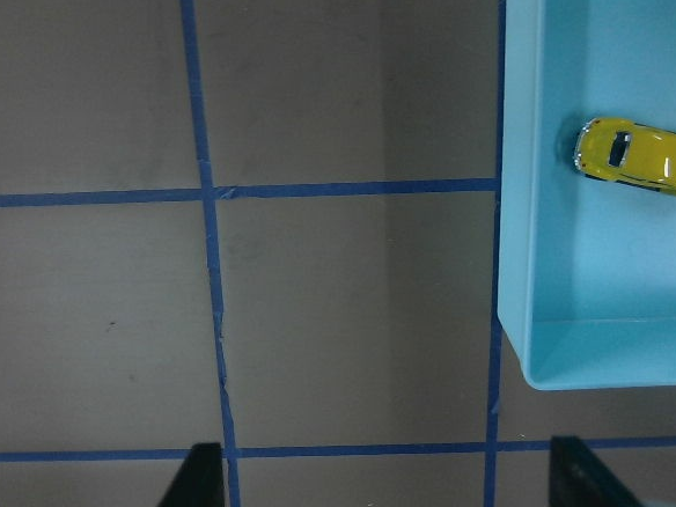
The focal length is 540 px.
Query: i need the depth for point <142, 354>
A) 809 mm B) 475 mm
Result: B
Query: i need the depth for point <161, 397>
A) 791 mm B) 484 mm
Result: B
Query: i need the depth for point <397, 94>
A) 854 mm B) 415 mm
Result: B
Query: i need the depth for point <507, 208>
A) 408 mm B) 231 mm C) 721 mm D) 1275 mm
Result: A
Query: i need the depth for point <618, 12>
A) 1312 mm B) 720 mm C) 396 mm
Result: C
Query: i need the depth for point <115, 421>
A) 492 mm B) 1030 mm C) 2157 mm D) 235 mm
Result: A
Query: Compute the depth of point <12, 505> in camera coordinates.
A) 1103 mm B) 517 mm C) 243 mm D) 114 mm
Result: B
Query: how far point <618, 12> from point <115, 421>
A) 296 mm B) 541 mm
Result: B
